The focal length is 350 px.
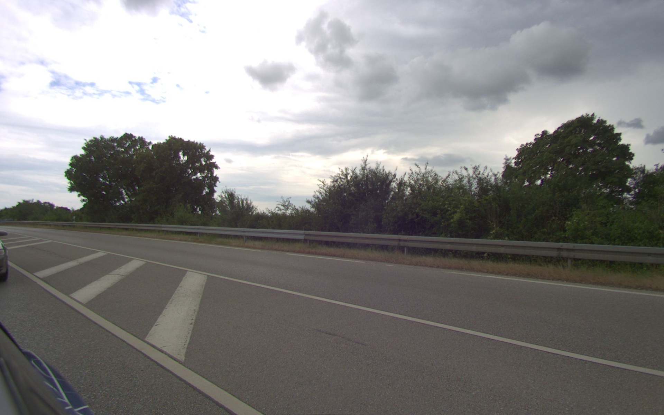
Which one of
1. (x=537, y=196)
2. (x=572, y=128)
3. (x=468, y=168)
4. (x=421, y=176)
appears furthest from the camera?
(x=572, y=128)

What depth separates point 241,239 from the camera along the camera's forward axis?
617 inches

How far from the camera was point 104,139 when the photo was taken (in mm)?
37169

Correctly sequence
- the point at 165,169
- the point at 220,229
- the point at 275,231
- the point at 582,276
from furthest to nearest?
the point at 165,169, the point at 220,229, the point at 275,231, the point at 582,276

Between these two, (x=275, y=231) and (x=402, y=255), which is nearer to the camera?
(x=402, y=255)

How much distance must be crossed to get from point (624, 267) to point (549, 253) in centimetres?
213

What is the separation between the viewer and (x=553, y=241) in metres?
9.15

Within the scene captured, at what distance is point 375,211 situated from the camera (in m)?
13.1

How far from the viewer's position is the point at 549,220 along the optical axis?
32.5ft

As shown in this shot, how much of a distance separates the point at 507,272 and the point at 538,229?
8.39 feet

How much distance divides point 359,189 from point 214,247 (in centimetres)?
663

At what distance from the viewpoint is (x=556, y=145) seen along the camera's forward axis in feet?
83.5

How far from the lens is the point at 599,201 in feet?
30.8

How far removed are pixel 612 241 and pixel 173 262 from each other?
11.6m

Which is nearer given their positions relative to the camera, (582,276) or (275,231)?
(582,276)

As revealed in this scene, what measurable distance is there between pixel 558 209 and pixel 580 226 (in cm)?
132

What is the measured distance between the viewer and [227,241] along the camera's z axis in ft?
54.5

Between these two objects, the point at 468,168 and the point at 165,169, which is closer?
the point at 468,168

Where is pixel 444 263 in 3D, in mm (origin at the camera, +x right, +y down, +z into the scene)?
(3016, 1430, 8879)

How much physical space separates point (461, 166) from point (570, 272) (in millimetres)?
4205

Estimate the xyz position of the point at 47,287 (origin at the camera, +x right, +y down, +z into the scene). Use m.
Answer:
(-5.61, 1.59, 6.93)

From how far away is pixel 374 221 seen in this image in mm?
12734

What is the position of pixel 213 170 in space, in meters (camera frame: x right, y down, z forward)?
(-11.07, -3.37, 33.72)
